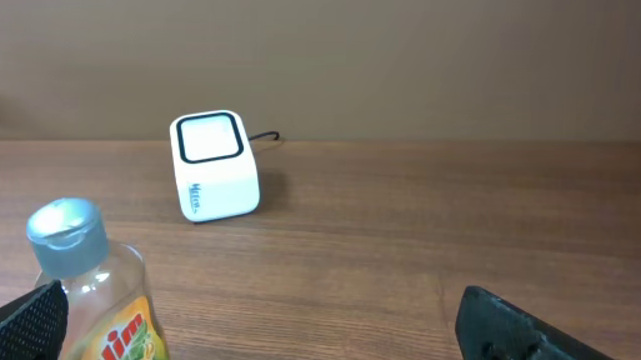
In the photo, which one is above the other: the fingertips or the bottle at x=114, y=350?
the fingertips
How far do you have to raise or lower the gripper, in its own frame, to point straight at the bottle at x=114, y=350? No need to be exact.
down: 4 in
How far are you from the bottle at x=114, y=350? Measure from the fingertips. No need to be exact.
~5 in
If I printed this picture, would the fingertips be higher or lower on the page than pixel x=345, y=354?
higher
